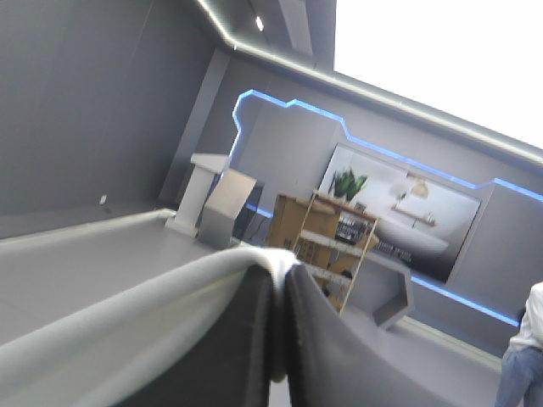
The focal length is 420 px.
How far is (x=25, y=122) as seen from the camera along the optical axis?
331.9cm

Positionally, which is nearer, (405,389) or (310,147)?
(405,389)

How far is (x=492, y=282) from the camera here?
593.6 cm

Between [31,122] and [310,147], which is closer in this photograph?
[31,122]

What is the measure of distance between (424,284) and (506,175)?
2.00m

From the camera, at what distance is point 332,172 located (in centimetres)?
643.6

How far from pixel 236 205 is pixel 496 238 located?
3.73 meters

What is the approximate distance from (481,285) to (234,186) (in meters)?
3.74

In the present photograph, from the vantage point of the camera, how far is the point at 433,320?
5.89 m

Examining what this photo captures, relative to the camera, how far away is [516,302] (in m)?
5.85

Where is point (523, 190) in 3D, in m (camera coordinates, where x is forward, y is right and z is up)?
(6.069, 3.620, -0.095)

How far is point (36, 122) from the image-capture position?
3440 millimetres

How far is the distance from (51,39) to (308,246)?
132.37 inches

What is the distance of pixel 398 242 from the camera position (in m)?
6.17

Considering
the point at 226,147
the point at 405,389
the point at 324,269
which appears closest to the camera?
the point at 405,389

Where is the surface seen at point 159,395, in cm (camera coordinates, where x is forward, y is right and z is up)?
(6.2, -1.6, -3.1)

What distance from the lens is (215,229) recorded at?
18.123 feet

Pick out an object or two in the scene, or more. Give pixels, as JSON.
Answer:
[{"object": "T-shirt", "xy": [128, 315]}]
